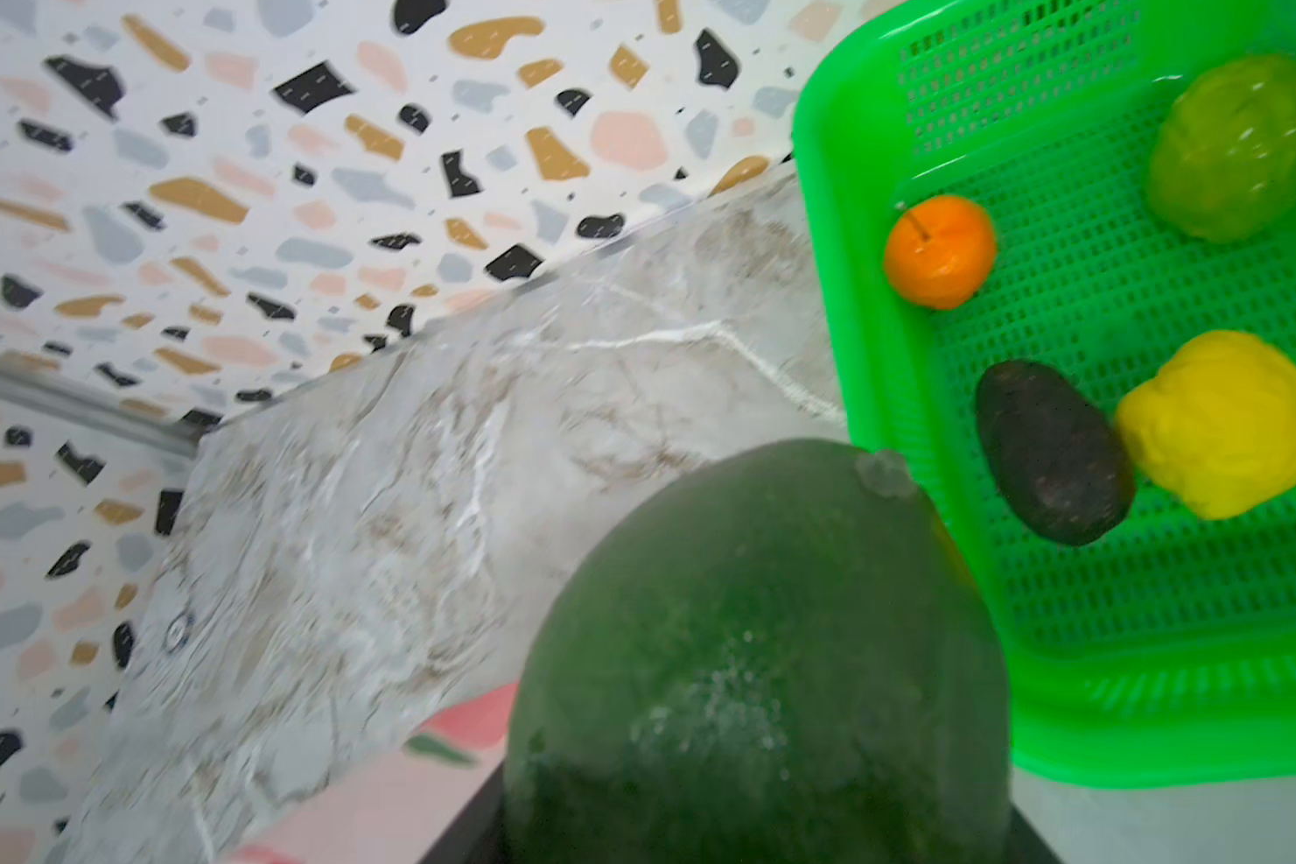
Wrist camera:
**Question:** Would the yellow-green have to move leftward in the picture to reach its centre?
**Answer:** yes

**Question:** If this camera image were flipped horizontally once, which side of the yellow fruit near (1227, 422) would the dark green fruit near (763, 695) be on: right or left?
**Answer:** right

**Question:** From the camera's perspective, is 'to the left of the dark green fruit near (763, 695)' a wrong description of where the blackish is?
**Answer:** yes

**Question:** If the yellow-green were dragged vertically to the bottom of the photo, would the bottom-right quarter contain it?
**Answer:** yes

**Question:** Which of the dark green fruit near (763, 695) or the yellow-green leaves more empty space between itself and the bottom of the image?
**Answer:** the yellow-green

